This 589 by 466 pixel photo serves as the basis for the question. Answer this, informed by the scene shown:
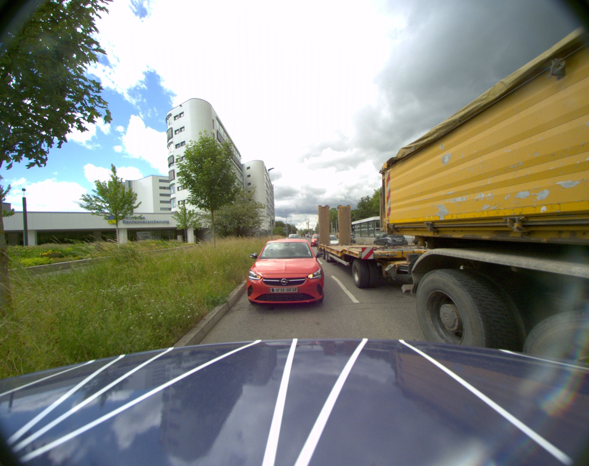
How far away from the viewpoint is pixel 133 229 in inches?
1452

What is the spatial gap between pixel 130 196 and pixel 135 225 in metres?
21.9

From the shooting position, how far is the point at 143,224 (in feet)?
112

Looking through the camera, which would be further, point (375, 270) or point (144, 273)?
point (144, 273)

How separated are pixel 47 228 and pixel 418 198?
4430 centimetres

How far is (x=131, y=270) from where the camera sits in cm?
578

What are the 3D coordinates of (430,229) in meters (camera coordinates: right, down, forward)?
(1.54, -0.06, 2.37)

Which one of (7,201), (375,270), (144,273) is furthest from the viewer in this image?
(7,201)

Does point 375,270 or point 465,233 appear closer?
point 465,233

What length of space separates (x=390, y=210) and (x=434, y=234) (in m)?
1.17

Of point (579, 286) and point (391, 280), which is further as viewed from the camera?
point (391, 280)

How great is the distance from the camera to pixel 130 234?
38.9 metres

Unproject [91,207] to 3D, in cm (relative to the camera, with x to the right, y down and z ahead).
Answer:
(-1480, -201, 1502)

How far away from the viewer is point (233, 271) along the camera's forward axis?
22.7 ft

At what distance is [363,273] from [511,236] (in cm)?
390

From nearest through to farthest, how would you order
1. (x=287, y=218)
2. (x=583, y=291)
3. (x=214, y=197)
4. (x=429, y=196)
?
(x=583, y=291) → (x=429, y=196) → (x=214, y=197) → (x=287, y=218)

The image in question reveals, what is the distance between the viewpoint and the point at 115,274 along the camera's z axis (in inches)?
230

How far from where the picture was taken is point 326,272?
29.1ft

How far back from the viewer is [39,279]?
515 centimetres

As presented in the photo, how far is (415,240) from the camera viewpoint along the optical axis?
9.29 ft

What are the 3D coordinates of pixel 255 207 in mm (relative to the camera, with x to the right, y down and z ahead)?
(-4009, -2722, 20465)

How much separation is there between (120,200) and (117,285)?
1473cm

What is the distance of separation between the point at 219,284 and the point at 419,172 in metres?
5.00
